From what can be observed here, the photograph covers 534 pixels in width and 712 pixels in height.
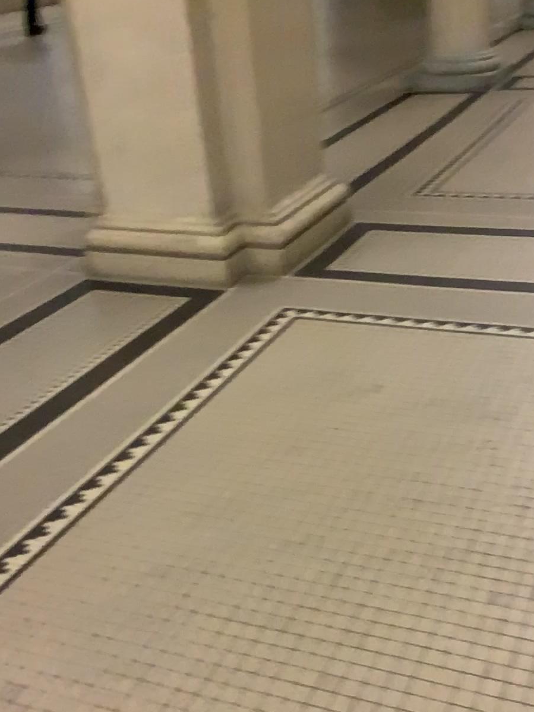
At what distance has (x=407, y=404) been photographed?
9.53ft

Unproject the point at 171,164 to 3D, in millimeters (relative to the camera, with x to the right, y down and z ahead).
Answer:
(-400, -804, 4106)

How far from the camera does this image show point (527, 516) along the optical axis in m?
2.29

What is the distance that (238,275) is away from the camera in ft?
13.4

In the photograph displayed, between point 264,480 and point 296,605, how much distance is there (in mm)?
548

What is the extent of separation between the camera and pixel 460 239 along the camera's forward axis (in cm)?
425

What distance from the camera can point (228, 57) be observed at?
12.8ft

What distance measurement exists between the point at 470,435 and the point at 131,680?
4.06ft

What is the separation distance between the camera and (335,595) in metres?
2.08

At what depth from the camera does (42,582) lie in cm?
223

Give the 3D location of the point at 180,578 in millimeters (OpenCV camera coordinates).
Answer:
(-202, 518, 2195)

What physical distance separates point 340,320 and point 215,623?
1740mm

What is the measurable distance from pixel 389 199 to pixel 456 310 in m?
1.42

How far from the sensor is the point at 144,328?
3677 mm

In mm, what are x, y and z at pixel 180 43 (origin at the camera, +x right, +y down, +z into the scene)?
(-341, -1236, 3909)

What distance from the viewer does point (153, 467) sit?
270 centimetres
